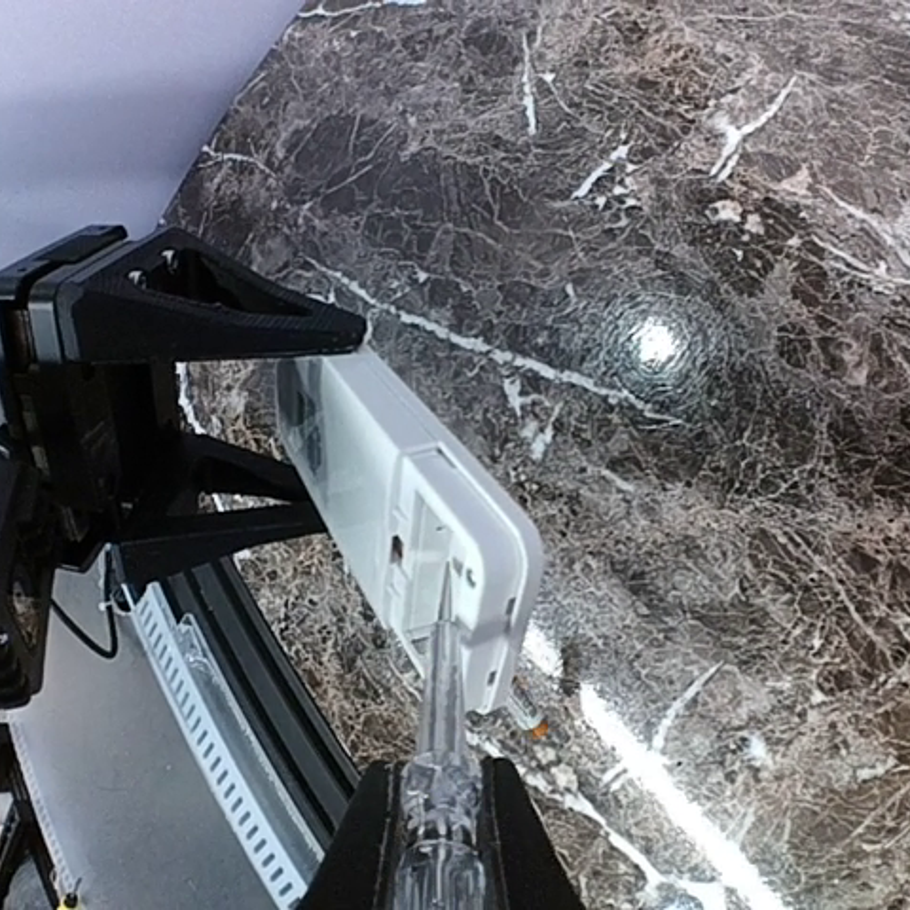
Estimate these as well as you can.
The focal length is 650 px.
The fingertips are 17 centimeters off the work surface.
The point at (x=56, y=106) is 14 centimeters above the work surface.
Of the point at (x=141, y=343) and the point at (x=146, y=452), the point at (x=141, y=343) is higher.
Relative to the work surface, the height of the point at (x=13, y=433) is 20 centimeters.
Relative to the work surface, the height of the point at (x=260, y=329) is 16 centimeters.
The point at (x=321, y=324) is 15 centimeters above the work surface.
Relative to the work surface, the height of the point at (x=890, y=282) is 0 centimeters.
